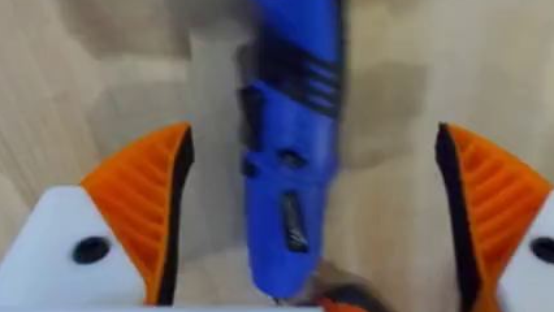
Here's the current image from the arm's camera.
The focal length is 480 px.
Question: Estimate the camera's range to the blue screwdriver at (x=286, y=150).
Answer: about 23.5 cm

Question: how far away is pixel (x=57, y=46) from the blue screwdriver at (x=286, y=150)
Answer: about 11.5 cm

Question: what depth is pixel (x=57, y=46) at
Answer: about 22.1 cm

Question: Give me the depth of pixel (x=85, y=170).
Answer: about 26.4 cm

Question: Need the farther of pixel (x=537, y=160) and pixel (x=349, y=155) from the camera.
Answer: pixel (x=537, y=160)

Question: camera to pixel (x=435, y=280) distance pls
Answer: about 40.1 cm

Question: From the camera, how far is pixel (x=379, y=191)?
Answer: about 32.4 cm

